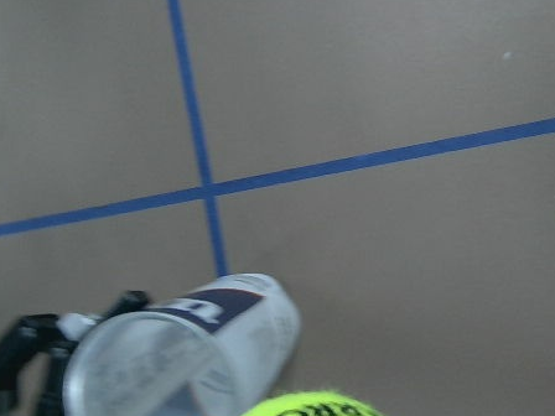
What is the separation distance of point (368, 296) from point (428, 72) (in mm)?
172

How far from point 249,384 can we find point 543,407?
24.2cm

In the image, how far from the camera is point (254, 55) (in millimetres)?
453

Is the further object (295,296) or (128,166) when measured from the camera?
(128,166)

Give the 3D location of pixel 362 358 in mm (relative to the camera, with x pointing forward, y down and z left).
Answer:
(427, 112, -63)

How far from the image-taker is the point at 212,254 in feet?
1.49

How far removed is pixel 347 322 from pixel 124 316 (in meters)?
0.22

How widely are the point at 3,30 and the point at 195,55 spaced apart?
182 mm

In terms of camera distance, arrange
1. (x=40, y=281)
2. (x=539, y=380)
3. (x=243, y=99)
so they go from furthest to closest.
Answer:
(x=40, y=281)
(x=243, y=99)
(x=539, y=380)

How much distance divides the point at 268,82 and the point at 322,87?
0.04 m

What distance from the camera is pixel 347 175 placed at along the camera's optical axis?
435 millimetres

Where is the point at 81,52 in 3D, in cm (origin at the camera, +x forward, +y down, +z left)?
(48.3, -13.2, 16.7)

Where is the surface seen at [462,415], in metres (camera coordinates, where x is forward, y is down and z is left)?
(0.412, 0.149, -0.133)

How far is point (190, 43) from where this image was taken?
0.46m

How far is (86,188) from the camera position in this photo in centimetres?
47.8

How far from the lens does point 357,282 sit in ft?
1.41

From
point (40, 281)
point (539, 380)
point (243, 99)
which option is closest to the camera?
point (539, 380)

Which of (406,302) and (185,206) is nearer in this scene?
(406,302)

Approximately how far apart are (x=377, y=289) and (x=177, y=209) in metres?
0.17

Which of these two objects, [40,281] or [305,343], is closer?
[305,343]

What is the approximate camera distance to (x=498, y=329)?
0.41 meters

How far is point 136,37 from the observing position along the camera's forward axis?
0.47 metres

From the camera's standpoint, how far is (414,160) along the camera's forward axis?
1.394 feet
